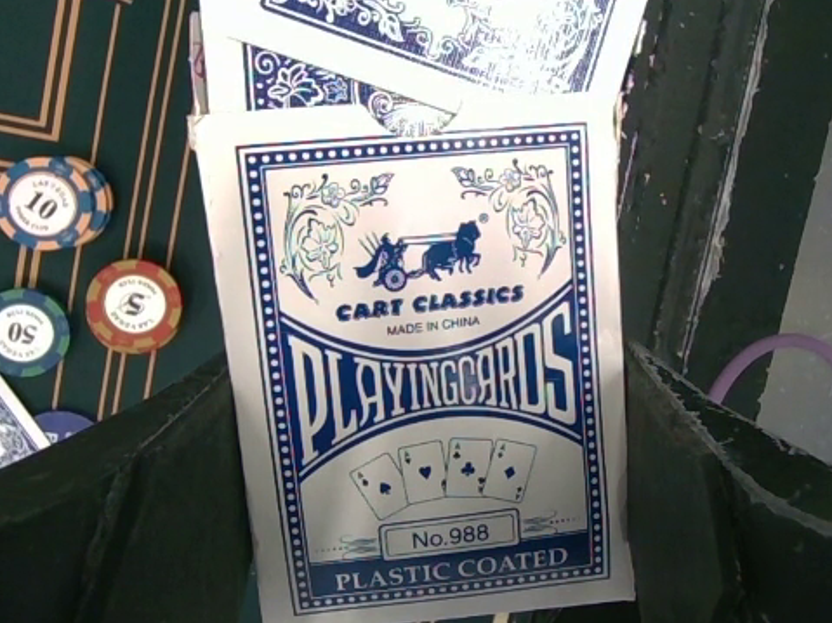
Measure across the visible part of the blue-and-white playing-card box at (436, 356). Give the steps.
True span ~ 6.2 cm
Endpoints: (234, 376), (619, 338)
Span in the image = sqrt((619 - 234)**2 + (376 - 338)**2) = 387 px
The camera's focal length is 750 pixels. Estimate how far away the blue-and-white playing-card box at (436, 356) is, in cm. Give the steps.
Distance from the camera = focal length * true span / span in the image = 750 * 6.2 / 387 = 12.0 cm
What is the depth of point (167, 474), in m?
0.090
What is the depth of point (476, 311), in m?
0.119
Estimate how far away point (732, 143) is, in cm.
38.1
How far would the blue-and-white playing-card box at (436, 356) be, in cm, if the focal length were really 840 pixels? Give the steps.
Distance from the camera = focal length * true span / span in the image = 840 * 6.2 / 387 = 13.5 cm
